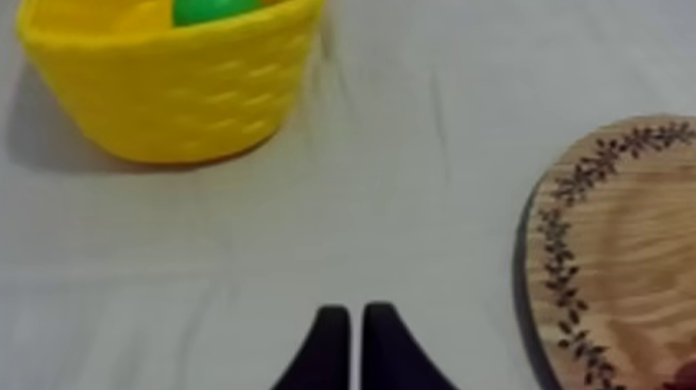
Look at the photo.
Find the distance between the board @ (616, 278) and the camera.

about 367 mm

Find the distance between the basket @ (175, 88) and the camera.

about 355 mm

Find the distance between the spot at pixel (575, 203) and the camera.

about 402 mm

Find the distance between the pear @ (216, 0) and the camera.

about 440 mm

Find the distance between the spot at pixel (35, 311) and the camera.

about 351 mm

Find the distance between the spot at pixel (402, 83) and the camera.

about 494 mm

